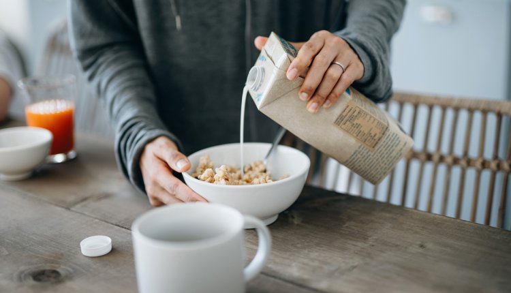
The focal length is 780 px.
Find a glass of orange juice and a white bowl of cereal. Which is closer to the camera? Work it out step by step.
Glass of orange juice: at (52, 111), depth ≈ 115.8 cm
White bowl of cereal: at (251, 194), depth ≈ 82.4 cm
Comparison: 82.4 < 115.8
Closer: white bowl of cereal
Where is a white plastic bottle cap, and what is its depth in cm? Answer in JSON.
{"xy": [96, 245], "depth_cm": 83.7}
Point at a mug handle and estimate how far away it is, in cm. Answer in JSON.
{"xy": [261, 248], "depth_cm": 72.4}
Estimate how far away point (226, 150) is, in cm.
96.2
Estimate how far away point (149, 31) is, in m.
1.149
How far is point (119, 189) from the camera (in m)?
1.013
